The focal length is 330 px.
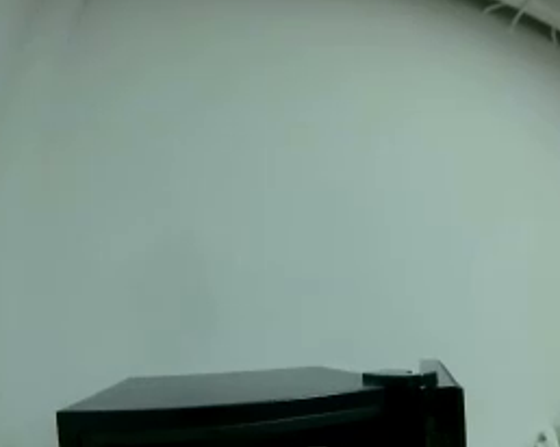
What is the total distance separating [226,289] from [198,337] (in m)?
0.15

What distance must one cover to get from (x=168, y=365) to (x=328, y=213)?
0.62m

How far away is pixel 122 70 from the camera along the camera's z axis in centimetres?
103.9

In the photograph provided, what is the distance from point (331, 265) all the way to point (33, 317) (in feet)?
2.75

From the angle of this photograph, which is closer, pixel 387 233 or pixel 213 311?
pixel 213 311

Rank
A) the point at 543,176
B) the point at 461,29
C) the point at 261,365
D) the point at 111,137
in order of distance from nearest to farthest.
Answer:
the point at 261,365 → the point at 111,137 → the point at 543,176 → the point at 461,29

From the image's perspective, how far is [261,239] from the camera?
3.019 feet

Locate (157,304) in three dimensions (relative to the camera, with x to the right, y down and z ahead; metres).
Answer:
(-0.325, 0.204, 0.829)

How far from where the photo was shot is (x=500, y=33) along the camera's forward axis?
1.44m

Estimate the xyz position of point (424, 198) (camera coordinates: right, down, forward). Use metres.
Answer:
(0.475, -0.095, 1.038)

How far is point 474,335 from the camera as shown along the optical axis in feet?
2.99

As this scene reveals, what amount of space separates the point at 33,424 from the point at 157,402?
74.5cm

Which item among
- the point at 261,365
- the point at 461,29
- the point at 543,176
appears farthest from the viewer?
the point at 461,29

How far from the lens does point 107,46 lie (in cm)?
106.4

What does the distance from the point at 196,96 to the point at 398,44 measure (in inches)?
32.63

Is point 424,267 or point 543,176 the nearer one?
point 424,267

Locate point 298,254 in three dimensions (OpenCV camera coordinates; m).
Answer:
(0.051, 0.087, 0.920)

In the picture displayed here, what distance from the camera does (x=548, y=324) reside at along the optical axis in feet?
3.15

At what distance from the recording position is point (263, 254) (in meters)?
0.91

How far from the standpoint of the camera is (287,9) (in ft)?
4.01

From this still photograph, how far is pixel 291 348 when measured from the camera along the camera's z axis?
837 mm

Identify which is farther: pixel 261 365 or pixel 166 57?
pixel 166 57

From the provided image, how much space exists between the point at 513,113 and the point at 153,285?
156.8cm
